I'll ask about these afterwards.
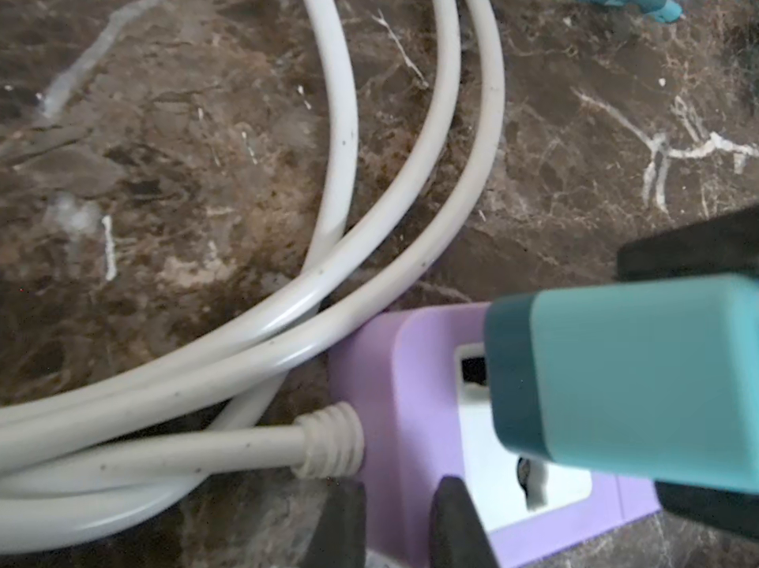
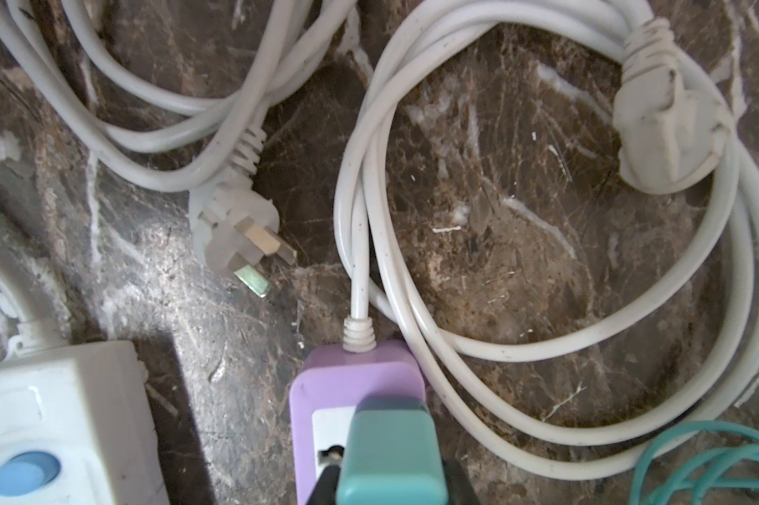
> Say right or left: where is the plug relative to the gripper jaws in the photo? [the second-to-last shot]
right
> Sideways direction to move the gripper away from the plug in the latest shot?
left
